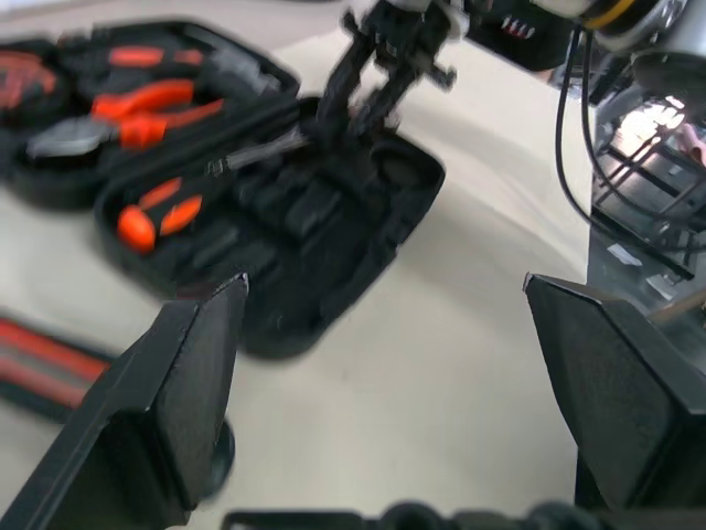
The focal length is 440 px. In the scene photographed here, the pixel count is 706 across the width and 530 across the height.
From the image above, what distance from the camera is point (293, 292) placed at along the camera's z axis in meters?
0.235

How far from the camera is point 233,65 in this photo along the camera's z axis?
0.363 meters

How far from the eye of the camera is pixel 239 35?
0.406 m

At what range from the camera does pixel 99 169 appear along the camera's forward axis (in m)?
0.233

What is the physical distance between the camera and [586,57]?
31.2cm

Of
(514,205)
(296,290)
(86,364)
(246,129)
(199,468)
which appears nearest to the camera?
(199,468)

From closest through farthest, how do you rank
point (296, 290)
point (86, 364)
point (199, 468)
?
point (199, 468)
point (86, 364)
point (296, 290)

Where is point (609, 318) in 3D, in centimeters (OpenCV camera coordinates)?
(4.5, 0.9, 7.5)

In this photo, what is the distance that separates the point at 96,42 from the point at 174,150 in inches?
5.19

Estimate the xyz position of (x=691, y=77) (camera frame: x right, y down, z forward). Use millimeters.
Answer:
(223, -124, 283)

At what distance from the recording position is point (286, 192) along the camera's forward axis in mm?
276

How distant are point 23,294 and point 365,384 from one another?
0.542ft

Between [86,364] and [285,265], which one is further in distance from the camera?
[285,265]

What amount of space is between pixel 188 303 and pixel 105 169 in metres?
0.197

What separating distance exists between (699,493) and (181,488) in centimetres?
7.6

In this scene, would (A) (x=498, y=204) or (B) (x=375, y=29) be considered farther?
(A) (x=498, y=204)

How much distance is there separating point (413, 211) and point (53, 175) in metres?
0.213

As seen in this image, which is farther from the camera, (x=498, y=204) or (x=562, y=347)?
(x=498, y=204)

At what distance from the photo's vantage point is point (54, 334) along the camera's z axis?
0.184 meters

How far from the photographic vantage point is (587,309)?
8.0 cm

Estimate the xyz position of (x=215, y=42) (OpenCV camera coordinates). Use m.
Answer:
(-0.118, -0.195, 0.375)

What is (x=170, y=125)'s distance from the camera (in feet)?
0.911

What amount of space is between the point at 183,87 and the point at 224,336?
0.960 feet
